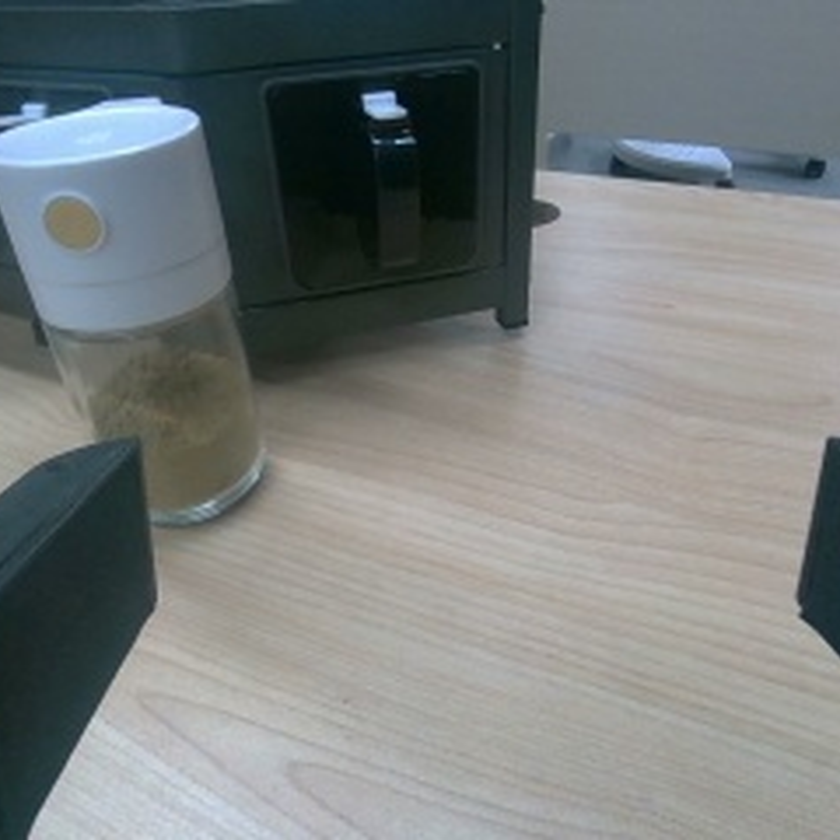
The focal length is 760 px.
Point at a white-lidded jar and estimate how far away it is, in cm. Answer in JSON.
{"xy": [96, 173], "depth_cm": 16.9}
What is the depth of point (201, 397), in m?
0.21
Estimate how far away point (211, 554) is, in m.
0.24
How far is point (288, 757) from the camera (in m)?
0.18
